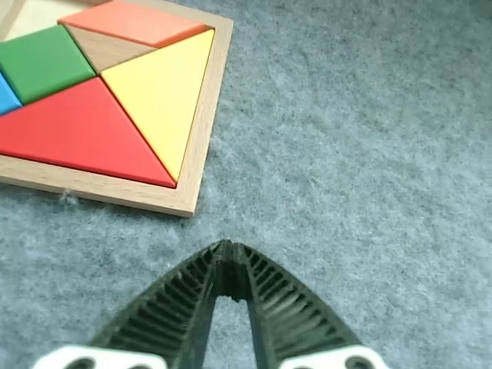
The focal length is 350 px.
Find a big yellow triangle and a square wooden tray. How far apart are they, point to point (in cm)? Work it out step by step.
Big yellow triangle: pixel (156, 86), depth ≈ 17.6 cm
Square wooden tray: pixel (19, 21), depth ≈ 18.1 cm
Offset across the image ≈ 8.2 cm
Depth offset = 18.1 − 17.6 = 0.5 cm
Distance = √(offset across the image² + depth offset²) = √(8.2² + 0.5²) = 8.2 cm
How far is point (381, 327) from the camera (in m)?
0.165
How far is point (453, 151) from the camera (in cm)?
21.7
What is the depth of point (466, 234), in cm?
19.6
